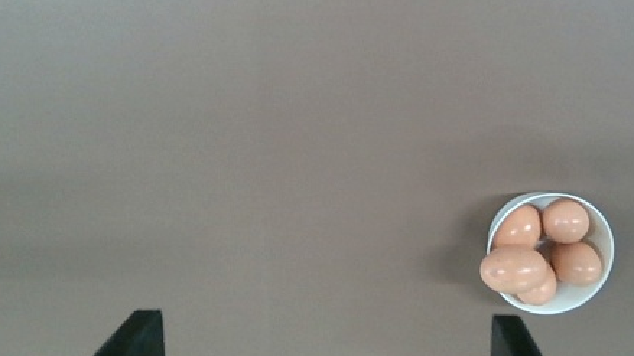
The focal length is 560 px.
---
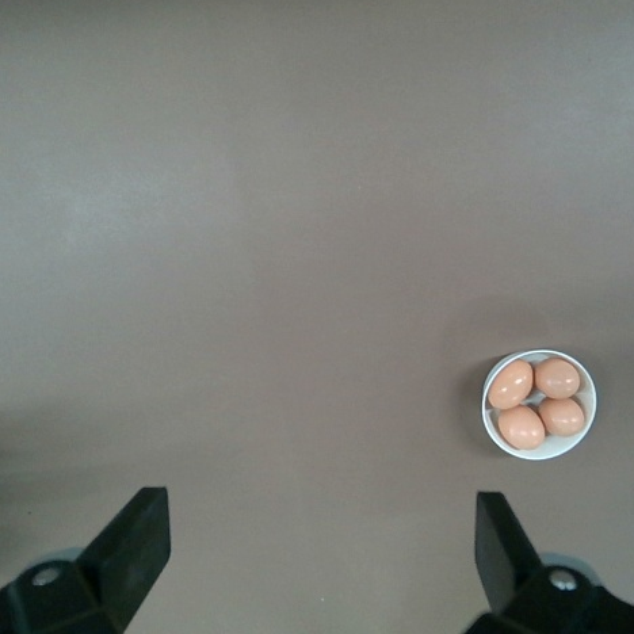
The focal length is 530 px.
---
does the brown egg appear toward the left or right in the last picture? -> right
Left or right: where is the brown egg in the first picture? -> right
